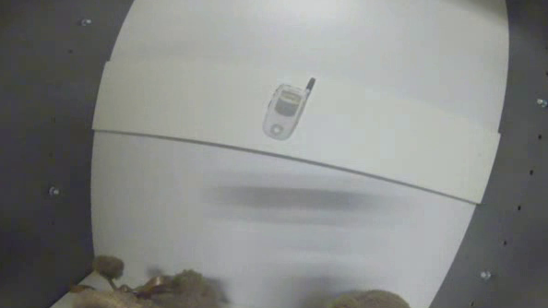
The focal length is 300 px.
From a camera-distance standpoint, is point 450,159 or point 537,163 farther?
point 450,159

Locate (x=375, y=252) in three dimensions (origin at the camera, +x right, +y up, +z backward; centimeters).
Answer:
(8.5, -9.1, -22.9)

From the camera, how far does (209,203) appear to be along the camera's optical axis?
0.235m

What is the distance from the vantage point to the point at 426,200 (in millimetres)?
225

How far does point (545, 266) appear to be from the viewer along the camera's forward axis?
118 millimetres

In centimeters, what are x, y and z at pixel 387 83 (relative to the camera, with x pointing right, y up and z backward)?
(8.6, 6.9, -22.4)

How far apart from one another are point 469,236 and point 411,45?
19.6 cm

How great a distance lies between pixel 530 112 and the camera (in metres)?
0.178

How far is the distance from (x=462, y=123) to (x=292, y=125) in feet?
0.461

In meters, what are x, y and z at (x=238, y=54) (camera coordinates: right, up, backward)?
(-0.029, 0.092, -0.230)

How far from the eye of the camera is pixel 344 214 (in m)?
0.229

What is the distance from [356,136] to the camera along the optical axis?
226 millimetres

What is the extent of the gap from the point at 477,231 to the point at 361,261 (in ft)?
0.357

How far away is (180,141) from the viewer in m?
0.234

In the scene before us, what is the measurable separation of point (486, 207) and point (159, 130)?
0.279m

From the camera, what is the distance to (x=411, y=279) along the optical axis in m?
0.229

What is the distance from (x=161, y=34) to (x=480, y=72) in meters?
0.272

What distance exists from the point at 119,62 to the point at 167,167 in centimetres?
12.0

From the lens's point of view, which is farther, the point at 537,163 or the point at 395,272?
the point at 395,272

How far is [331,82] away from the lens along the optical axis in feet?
0.742

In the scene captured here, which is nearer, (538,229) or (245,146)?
(538,229)
